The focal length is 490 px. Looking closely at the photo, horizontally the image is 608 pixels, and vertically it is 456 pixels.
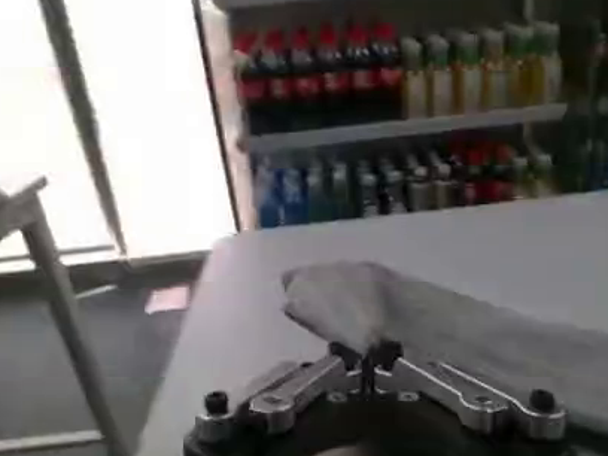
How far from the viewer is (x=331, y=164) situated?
1454mm

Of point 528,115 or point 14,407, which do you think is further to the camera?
point 14,407

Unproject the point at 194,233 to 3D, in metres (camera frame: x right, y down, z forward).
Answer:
(-0.466, 0.022, 2.146)

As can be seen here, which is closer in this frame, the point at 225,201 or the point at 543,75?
the point at 543,75

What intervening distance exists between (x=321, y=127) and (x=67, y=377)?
1228mm

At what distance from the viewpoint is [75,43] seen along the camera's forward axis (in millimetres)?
1825

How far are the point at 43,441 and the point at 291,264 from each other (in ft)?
3.72

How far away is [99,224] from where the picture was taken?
214.5 cm

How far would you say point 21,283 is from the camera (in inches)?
91.19

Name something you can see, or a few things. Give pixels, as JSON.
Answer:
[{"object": "T-shirt", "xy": [571, 350]}]

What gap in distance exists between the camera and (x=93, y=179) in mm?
2014

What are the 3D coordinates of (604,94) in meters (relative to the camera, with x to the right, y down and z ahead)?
(0.748, -0.332, 1.173)

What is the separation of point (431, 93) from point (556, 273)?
935mm

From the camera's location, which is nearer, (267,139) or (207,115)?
(267,139)

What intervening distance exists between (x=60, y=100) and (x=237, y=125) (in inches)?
37.34

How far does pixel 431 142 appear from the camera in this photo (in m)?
1.52

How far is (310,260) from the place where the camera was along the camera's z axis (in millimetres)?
529

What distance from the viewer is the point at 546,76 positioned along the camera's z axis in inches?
49.34
